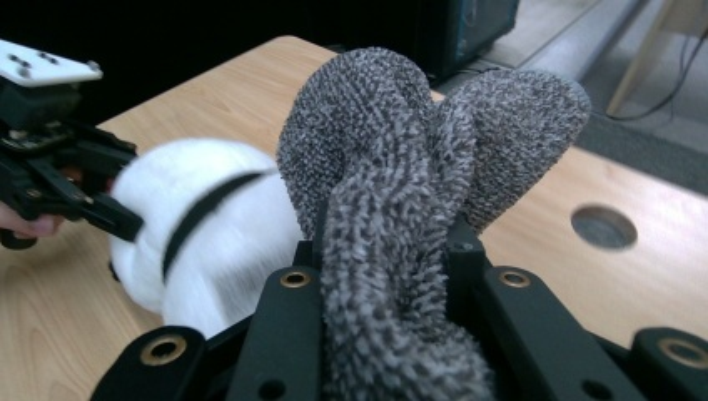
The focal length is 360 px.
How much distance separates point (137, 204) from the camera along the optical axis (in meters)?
0.23

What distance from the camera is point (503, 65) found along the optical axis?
5.498 feet

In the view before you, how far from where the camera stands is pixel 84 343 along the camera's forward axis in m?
0.28

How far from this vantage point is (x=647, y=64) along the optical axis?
1.33m

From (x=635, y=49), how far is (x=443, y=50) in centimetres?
95.5

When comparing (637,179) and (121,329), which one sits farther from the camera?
(637,179)

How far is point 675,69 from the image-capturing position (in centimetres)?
150.0

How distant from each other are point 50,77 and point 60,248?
0.19 meters

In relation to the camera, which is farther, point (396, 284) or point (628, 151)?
point (628, 151)

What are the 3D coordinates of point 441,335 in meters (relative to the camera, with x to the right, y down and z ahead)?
(0.017, 0.026, 0.071)

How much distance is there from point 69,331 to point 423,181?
0.34 m

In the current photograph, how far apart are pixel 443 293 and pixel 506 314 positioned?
0.047 ft

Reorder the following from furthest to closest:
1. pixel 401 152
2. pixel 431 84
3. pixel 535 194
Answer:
pixel 431 84, pixel 535 194, pixel 401 152

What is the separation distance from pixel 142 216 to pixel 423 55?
57.50 inches

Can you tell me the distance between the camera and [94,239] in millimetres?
352

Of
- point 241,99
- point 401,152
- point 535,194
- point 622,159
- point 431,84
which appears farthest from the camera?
point 431,84

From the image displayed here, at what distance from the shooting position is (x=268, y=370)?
2.08 inches

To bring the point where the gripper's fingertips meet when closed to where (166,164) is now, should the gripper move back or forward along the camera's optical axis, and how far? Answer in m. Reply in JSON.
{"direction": "forward", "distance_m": 0.124}

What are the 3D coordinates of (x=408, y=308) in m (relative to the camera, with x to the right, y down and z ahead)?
(0.012, 0.022, 0.074)

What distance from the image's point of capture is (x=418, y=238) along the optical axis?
0.259ft

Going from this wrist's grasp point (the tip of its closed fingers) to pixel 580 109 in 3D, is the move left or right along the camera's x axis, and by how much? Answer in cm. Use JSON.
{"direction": "right", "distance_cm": 6.3}

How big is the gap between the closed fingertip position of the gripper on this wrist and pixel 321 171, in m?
0.03

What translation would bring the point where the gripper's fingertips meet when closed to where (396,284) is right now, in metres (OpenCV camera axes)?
(0.000, 0.008, -0.040)

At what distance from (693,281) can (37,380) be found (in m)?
0.49

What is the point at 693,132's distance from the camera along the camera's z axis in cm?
127.5

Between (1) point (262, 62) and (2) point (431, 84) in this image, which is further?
(2) point (431, 84)

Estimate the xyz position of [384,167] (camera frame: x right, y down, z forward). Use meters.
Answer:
(0.008, -0.008, 0.088)
